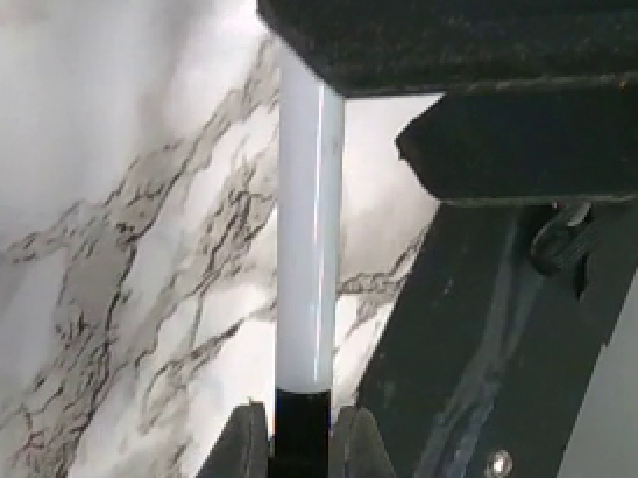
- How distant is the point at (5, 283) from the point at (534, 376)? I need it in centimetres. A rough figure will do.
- 20 centimetres
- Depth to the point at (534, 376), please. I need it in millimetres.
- 310 millimetres
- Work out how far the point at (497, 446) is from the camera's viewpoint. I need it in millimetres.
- 294 millimetres
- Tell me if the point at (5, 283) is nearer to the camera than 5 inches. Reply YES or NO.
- NO
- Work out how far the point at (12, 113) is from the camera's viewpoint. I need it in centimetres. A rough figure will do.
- 16 centimetres
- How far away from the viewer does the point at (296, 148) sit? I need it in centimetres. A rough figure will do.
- 13 centimetres
